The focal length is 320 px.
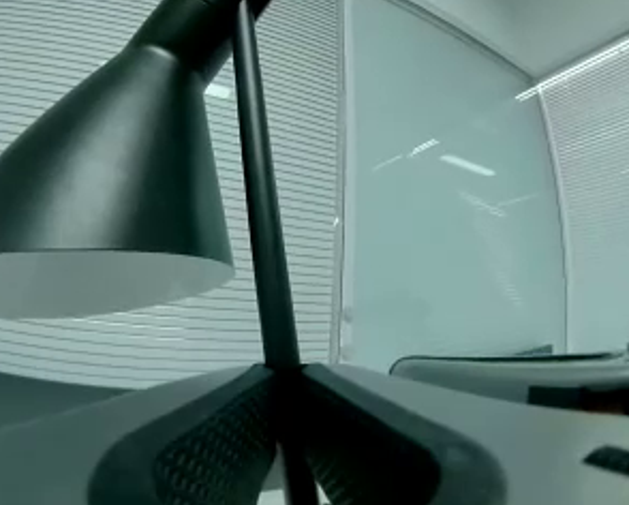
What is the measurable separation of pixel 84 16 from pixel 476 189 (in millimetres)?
1309

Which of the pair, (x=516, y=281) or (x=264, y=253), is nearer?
(x=264, y=253)

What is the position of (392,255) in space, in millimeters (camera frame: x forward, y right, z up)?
(881, 213, -11)

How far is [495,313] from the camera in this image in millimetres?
1082

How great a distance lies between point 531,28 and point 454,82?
0.971m

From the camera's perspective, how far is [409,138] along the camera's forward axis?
37.77 inches

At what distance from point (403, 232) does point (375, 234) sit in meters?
0.100

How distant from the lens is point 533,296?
48.02 inches

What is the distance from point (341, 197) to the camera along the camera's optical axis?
820 millimetres

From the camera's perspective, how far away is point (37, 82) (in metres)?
0.491

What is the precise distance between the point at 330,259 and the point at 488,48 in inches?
53.34

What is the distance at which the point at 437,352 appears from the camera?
93.2 centimetres

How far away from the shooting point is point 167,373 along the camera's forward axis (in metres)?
0.596

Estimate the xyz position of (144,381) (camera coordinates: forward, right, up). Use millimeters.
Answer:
(569, -325, -263)

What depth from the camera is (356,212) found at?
0.835m

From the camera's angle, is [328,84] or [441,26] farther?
[441,26]

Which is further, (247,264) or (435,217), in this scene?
(435,217)
